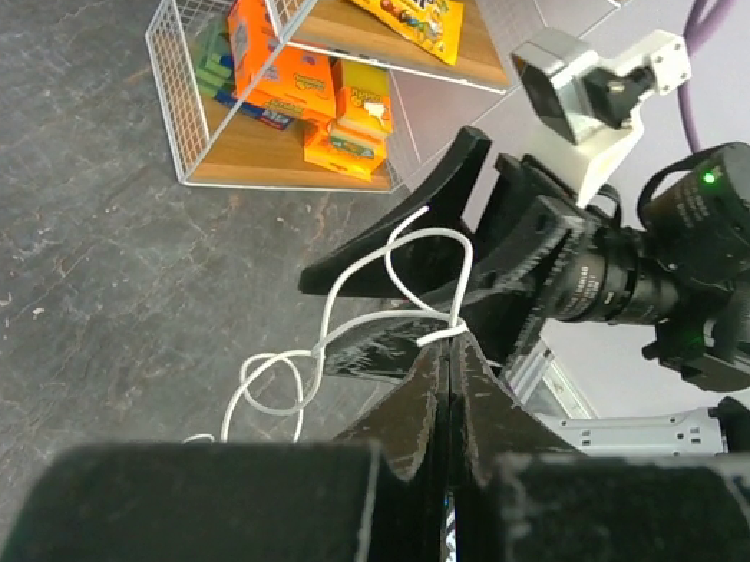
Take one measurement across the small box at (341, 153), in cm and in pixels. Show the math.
Actual size ≈ 10.6 cm
Edge pixels: (305, 145), (380, 163)
Size in the image = √((380 - 305)² + (163 - 145)²) = 77 px
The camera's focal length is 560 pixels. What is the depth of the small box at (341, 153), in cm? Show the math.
Distance from the camera = focal length · actual size / size in the image = 560 · 10.6 / 77 = 77.1 cm
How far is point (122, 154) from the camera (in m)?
0.578
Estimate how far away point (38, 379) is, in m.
0.459
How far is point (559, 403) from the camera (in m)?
0.911
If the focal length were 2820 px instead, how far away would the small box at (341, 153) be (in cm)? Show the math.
Distance from the camera = focal length · actual size / size in the image = 2820 · 10.6 / 77 = 388.2 cm
